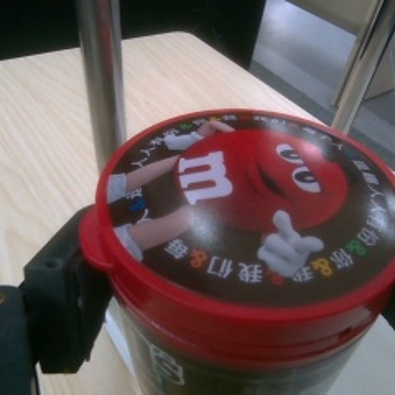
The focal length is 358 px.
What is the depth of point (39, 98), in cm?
40.7
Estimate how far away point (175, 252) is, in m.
0.065
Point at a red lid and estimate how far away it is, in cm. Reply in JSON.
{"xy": [252, 216], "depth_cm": 7.2}
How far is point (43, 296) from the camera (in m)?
0.067
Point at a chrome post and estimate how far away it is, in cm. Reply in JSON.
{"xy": [102, 78], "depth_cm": 10.8}
